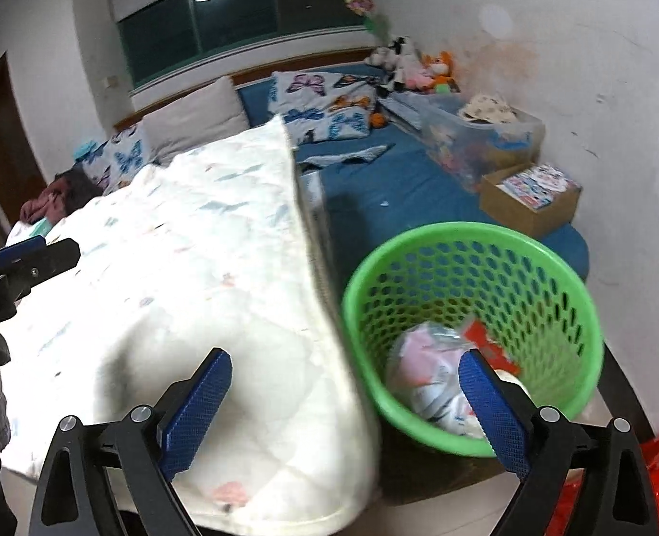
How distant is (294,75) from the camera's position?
1.378 m

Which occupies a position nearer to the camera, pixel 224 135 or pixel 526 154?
pixel 526 154

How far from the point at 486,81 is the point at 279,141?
93.4 cm

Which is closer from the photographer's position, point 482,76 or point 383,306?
point 383,306

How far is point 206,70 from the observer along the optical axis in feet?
5.996

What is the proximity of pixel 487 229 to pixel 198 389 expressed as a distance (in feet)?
1.139

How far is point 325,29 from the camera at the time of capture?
5.928ft

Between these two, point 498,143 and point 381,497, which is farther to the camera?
point 498,143

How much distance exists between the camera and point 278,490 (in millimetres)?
143

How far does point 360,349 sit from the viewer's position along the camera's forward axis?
24.4 centimetres

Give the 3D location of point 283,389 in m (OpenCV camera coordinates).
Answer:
(-0.033, 0.085, 0.195)

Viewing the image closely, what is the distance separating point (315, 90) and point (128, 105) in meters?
1.697

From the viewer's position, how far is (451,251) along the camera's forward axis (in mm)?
353

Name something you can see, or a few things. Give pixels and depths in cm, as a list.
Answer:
- green basket (559, 267): 26.3 cm
- white quilt (199, 267): 31.0 cm
- trash (438, 382): 29.4 cm
- red packet (485, 339): 34.7 cm
- blue bed (391, 185): 95.1 cm

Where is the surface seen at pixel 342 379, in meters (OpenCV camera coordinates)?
(0.008, 0.077, 0.194)

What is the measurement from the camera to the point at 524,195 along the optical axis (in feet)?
2.259

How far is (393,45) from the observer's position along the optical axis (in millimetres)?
1248

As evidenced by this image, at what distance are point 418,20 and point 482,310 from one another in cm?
161.2
